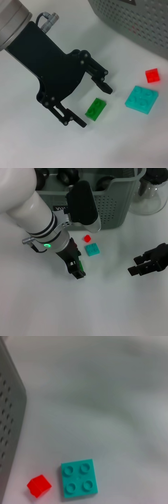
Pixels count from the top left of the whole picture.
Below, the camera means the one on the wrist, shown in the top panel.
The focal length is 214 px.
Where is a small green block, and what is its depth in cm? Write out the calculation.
Location: (96, 108)
Opposite edges: (89, 118), (101, 100)
Apparent span = √((101 − 89)² + (118 − 100)²) = 22 px
Physical span ≈ 3.2 cm
Distance from the camera = focal length × physical span / apparent span = 214 × 3.2 / 22 = 31.1 cm
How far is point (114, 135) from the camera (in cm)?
28.6
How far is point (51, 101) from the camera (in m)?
0.265
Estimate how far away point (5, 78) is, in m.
0.481
